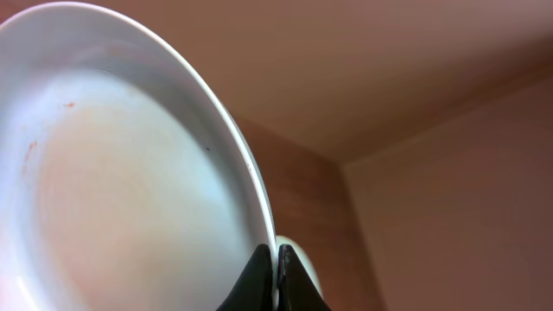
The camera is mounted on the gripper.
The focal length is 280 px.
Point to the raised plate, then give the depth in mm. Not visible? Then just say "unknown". (x=130, y=174), 118 mm
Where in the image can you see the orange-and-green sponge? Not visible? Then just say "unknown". unknown
